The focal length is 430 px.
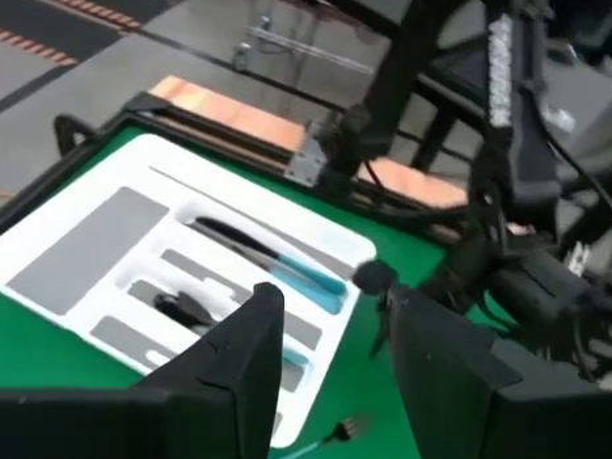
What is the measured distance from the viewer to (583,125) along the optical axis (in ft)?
3.176

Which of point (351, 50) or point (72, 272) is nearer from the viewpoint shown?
point (72, 272)

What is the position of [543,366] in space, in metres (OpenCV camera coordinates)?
(0.036, 0.021, 0.065)

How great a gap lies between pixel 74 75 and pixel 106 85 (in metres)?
0.180

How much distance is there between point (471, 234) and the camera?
1.392ft

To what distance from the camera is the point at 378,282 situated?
47.9 centimetres

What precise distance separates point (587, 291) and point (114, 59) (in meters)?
2.577

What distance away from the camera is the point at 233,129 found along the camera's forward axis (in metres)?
0.750

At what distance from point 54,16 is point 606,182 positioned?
299.3 centimetres

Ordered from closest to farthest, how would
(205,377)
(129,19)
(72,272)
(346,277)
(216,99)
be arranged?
(205,377) → (72,272) → (346,277) → (216,99) → (129,19)

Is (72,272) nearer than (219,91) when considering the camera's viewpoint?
Yes

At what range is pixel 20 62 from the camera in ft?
7.023

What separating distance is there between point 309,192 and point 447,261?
30.5 cm

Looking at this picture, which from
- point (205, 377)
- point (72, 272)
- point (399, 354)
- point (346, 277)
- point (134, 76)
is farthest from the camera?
point (134, 76)

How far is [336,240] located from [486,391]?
0.548m

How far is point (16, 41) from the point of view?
2.253 m

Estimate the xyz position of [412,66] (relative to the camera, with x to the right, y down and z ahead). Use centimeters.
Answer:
(13.3, -20.6, 53.9)

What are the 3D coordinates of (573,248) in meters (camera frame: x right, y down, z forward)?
(0.393, 0.028, 0.628)

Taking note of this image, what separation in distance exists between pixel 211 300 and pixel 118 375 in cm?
13.1

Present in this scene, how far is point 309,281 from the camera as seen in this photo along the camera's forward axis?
57.2 centimetres

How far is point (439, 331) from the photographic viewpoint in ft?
0.258

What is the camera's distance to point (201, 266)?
55.4cm

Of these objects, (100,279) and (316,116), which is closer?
(100,279)
